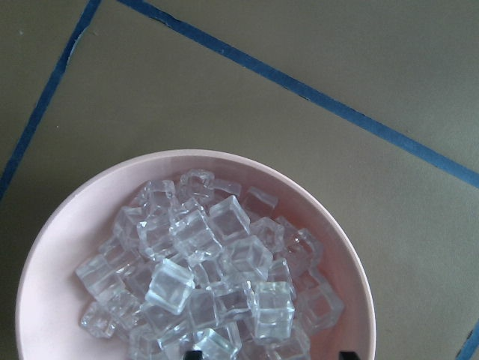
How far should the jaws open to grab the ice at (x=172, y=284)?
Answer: 0.9in.
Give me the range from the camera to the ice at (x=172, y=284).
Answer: 7.9in.
